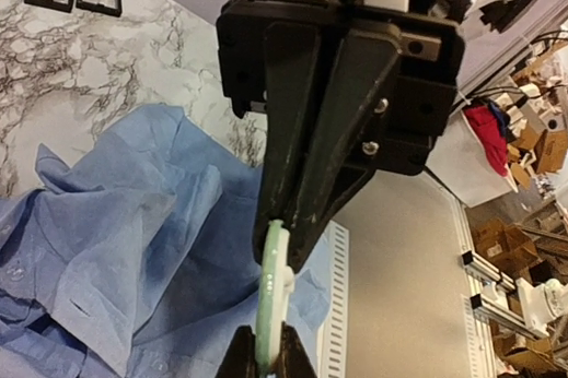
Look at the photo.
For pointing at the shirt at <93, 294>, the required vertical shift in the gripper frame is down.
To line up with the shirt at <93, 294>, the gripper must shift left.
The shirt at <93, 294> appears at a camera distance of 6.8 inches.
